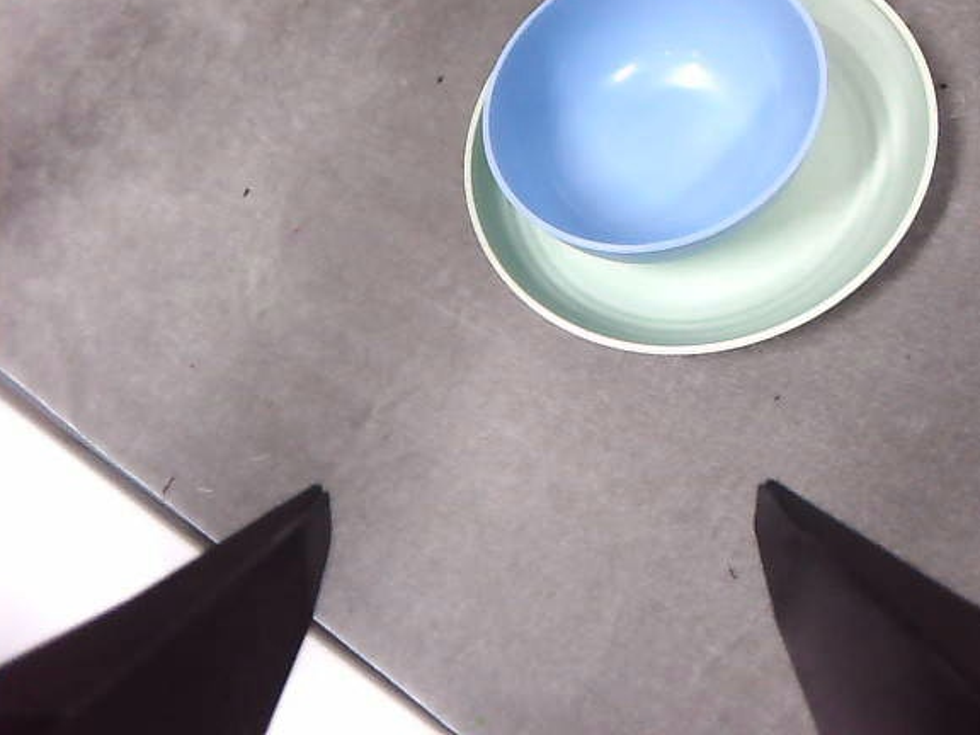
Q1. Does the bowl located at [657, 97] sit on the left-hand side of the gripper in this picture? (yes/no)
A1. No.

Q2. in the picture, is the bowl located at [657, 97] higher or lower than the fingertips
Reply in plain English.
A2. In the picture, the bowl located at [657, 97] appears higher than the fingertips.

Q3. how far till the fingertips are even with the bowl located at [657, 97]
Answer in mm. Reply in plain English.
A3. Looking down the gripper's axis, the fingertips are behind the bowl located at [657, 97] by 289 millimetres.

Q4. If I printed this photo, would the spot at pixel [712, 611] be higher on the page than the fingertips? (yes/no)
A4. No.

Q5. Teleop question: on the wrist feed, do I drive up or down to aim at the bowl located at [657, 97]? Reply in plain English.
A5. To be aimed dead at the bowl located at [657, 97], I should move in my camera view up.

